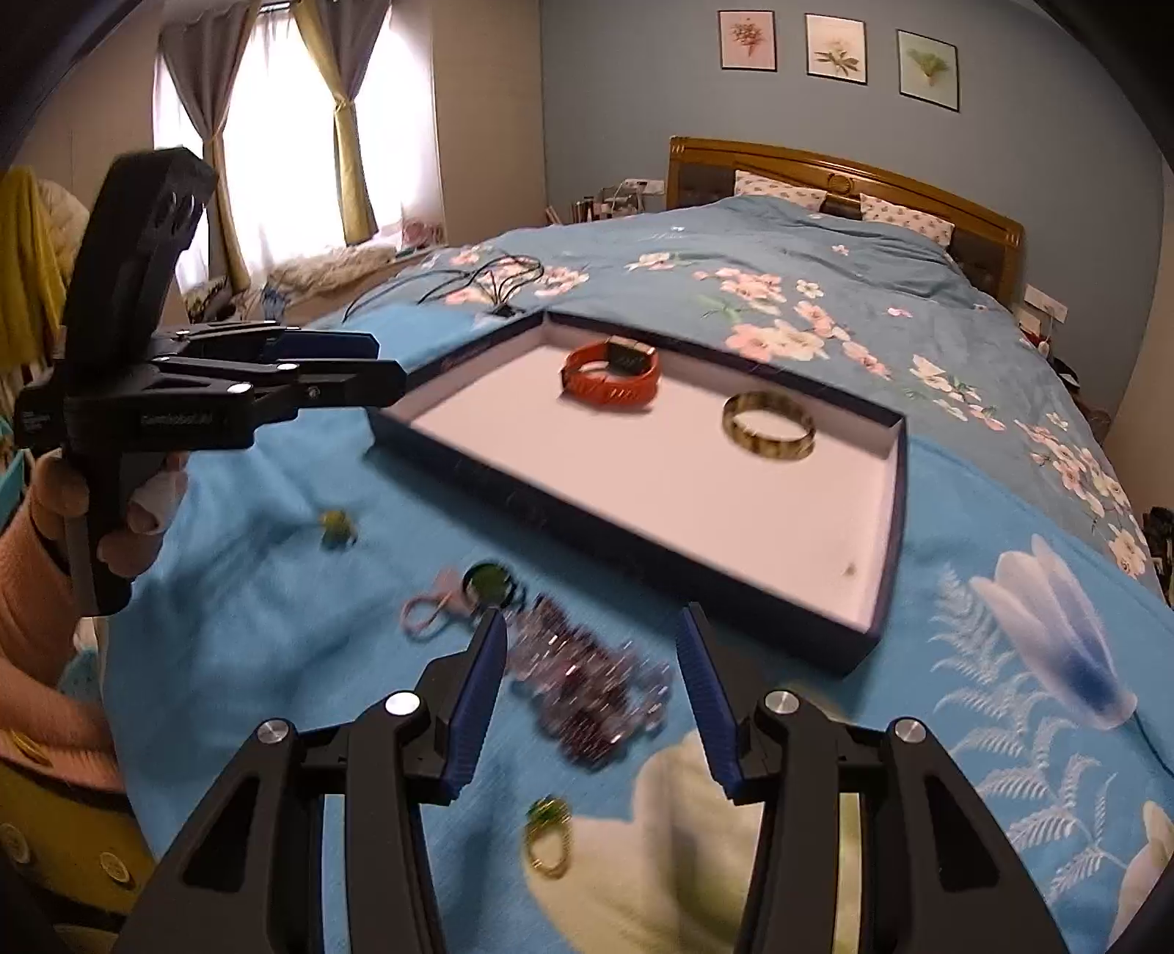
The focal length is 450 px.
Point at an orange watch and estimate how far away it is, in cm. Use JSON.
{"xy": [629, 359], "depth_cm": 31.3}
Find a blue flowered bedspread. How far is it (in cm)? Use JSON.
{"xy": [853, 289], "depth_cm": 85.8}
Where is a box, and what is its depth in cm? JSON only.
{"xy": [789, 551], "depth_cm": 19.8}
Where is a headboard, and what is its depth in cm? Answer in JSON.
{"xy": [715, 157], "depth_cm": 167.1}
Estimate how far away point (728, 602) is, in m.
0.160
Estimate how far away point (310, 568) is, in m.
0.193
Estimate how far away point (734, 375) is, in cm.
29.3
